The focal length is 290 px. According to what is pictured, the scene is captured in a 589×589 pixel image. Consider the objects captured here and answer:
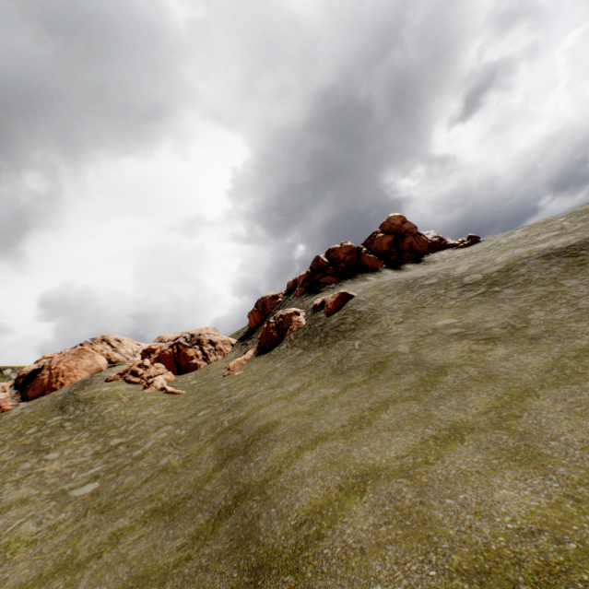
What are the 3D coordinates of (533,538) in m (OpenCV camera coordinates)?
(3.74, 3.83, 4.61)

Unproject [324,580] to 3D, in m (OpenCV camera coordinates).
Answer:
(0.54, 5.05, 5.21)

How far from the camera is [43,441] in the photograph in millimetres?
21245

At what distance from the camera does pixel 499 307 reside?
51.6ft

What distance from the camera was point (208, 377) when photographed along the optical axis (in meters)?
30.6

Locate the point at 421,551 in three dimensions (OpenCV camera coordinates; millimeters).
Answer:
(2161, 4369, 5001)

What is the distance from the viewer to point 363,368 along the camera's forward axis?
15.3 meters

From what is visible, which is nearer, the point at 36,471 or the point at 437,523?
the point at 437,523

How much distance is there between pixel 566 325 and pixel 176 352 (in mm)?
38684

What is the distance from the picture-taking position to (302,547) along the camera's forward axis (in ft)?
19.9

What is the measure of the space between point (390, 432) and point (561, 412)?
4.38 metres

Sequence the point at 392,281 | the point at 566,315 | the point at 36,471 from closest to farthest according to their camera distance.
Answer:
the point at 566,315, the point at 36,471, the point at 392,281

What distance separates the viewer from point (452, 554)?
189 inches

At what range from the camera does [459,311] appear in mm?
17246

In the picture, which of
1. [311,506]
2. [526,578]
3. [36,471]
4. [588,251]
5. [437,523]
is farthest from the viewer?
[36,471]

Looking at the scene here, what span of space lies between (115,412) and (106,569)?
1737cm

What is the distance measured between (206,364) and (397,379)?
3052 centimetres

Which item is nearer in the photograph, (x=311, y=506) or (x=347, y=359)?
(x=311, y=506)

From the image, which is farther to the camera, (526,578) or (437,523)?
(437,523)

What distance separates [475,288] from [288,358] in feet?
46.8

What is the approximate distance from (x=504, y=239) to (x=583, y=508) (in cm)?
3396

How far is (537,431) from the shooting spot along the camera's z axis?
714cm

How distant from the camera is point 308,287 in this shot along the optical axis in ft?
119
